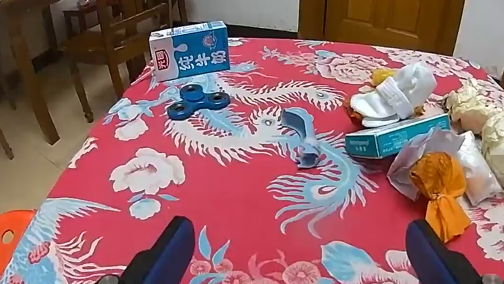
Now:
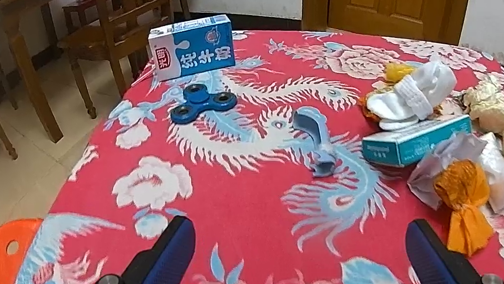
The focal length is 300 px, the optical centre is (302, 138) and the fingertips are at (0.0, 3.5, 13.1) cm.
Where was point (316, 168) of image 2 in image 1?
[301, 161]
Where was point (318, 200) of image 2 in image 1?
[302, 189]
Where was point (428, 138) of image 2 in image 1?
[407, 132]
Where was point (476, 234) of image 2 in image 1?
[453, 223]
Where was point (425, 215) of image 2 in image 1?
[404, 204]
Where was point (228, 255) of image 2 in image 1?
[215, 236]
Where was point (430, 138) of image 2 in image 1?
[408, 133]
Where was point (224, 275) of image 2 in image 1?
[211, 254]
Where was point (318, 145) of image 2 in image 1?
[304, 139]
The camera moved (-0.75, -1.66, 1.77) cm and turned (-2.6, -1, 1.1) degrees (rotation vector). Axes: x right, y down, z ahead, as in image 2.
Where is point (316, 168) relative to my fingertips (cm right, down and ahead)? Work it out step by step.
In image 1: (301, 161)
Lens distortion: small
Corrected for the turn = (301, 161) rotated by (2.6, 1, -1.1) degrees = (307, 147)
Shift in y = 147 - 168 = -21 px
Pixels from centre = 147 - 138 = 9 px
Depth = (focal length × move down - pixels from centre × move ahead) / shift = (300 × (-1.66) - 9 × 1.77) / (-21) = (-498 - 15.93) / (-21) = -513.93 / (-21) = 24.5 cm
Right of the camera = (x - centre x) × depth / focal length = (316 - 302) × 24.5 / 300 = 1.1 cm
Down from the camera = (y - centre y) × depth / focal length = (168 - 138) × 24.5 / 300 = 2.5 cm
From the fingertips = (right, down, depth) - fingertips = (1.1, 2.5, 24.5) - (0.0, 3.5, 13.1) = (1.1, -1.0, 11.4) cm
If I closed now, would that point be between the fingertips? no
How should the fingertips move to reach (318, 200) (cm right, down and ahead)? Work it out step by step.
In image 1: (302, 189)
Lens distortion: small
Corrected for the turn = (302, 189) rotated by (2.6, 1, -1.1) degrees = (308, 175)
Shift in y = 175 - 200 = -25 px
Pixels from centre = 175 - 138 = 37 px
Depth = (focal length × move down - pixels from centre × move ahead) / shift = (300 × (-1.66) - 37 × 1.77) / (-25) = (-498 - 65.49) / (-25) = -563.49 / (-25) = 22.5 cm
Right of the camera = (x - centre x) × depth / focal length = (318 - 302) × 22.5 / 300 = 1.2 cm
Down from the camera = (y - centre y) × depth / focal length = (200 - 138) × 22.5 / 300 = 4.7 cm
From the fingertips = (right, down, depth) - fingertips = (1.2, 4.7, 22.5) - (0.0, 3.5, 13.1) = (1.2, 1.2, 9.4) cm
If I closed now, would that point be between the fingertips? no
